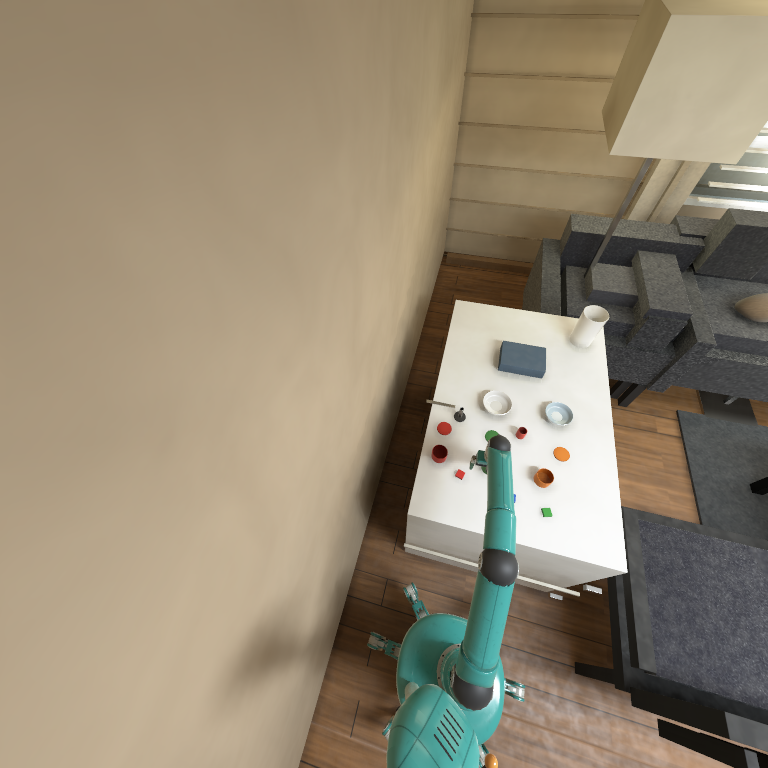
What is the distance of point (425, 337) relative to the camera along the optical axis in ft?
10.345

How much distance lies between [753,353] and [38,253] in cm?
316.6

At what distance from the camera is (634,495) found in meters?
2.319

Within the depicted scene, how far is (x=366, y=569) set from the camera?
6.994 feet

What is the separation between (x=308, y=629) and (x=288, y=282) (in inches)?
51.48

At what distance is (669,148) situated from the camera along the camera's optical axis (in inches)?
62.16

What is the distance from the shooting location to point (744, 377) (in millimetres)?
2240

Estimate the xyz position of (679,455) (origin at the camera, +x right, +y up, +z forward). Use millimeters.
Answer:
(2045, -495, 2460)

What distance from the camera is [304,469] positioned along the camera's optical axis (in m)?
0.956

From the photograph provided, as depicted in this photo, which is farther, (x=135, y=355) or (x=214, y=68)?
(x=214, y=68)

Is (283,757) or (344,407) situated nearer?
(344,407)

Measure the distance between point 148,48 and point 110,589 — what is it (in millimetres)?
562

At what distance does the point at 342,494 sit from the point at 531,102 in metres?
3.076

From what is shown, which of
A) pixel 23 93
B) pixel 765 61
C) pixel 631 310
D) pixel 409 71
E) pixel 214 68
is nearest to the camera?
pixel 23 93

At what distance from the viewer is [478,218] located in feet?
11.311

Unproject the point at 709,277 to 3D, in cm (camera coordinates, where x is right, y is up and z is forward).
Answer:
(220.9, 72.3, 241.2)

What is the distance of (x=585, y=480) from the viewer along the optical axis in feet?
4.935

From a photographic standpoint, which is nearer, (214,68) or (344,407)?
(214,68)

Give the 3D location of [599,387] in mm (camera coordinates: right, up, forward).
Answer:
(1068, -17, 1762)

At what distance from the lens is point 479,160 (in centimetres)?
303.9

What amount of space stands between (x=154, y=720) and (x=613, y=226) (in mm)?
2763

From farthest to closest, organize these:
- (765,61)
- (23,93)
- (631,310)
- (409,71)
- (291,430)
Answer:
1. (631,310)
2. (765,61)
3. (409,71)
4. (291,430)
5. (23,93)

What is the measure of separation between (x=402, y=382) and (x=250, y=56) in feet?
7.226
